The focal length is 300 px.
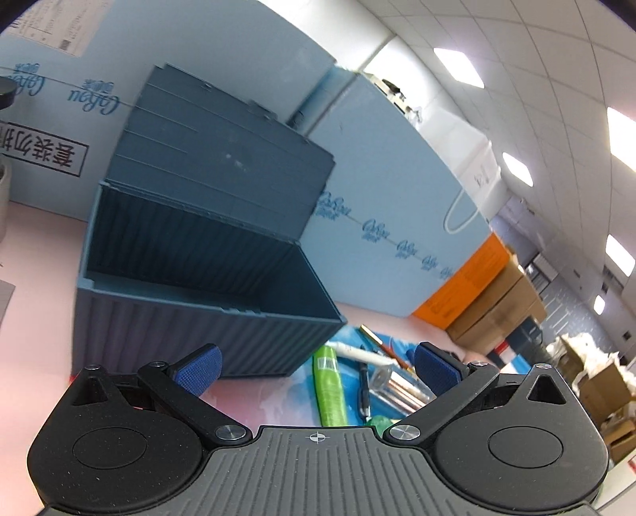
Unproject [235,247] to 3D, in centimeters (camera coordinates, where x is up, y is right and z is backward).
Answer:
(2.6, -8.2, -28.2)

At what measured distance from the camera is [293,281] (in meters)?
0.312

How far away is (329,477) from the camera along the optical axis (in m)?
0.048

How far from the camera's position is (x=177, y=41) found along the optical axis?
0.564 ft

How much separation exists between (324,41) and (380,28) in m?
0.847

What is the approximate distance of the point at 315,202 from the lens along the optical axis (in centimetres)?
31.1

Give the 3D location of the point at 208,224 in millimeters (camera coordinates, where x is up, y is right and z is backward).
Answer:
(43, -98, -249)

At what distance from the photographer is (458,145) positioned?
406 millimetres

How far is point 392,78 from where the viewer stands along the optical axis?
3.482 m

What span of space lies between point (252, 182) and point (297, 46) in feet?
0.467

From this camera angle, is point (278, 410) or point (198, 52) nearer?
point (198, 52)

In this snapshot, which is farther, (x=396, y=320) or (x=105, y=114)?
(x=396, y=320)

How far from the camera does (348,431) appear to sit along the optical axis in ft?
0.203

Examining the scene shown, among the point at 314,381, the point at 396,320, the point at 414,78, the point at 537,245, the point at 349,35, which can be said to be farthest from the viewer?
the point at 537,245

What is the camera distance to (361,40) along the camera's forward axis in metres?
3.031

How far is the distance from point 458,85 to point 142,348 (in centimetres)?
461.8

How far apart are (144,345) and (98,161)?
0.194m

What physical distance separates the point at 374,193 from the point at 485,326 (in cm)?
61.8

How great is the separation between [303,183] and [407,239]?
221 mm

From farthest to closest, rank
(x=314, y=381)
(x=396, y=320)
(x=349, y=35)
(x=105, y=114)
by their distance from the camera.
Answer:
(x=349, y=35), (x=396, y=320), (x=314, y=381), (x=105, y=114)

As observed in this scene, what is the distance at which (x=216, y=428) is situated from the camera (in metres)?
0.063

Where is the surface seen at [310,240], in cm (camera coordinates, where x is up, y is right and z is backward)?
(4.2, -1.1, -37.1)

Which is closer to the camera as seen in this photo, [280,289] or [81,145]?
[81,145]
